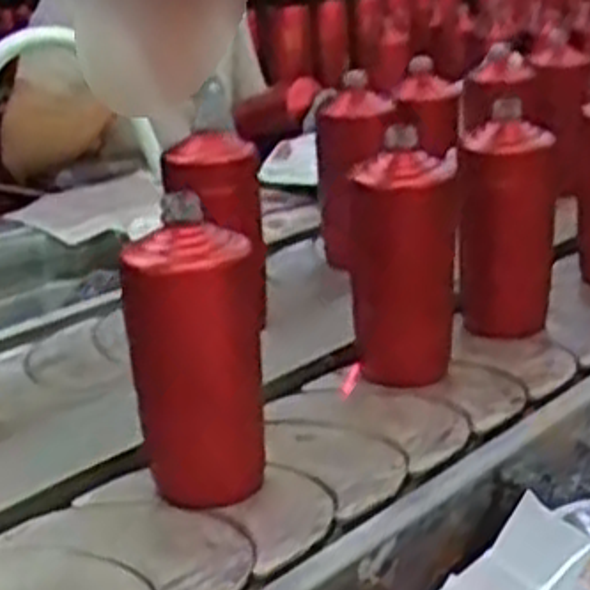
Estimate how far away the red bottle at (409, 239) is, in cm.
90.9
